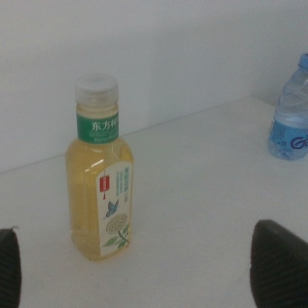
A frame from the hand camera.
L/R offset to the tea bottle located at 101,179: left by 0.9 in
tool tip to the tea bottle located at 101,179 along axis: 9.5 in
